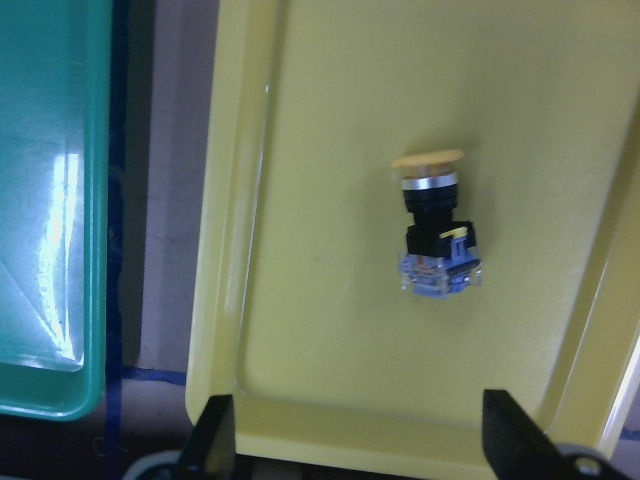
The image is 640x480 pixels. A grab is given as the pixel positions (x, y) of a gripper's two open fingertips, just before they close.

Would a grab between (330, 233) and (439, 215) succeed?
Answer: No

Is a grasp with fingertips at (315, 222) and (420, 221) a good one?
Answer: No

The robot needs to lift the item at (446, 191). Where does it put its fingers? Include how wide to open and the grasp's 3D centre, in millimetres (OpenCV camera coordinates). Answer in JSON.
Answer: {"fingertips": [[379, 238], [488, 219]], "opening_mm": 63, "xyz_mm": [64, -6, 268]}

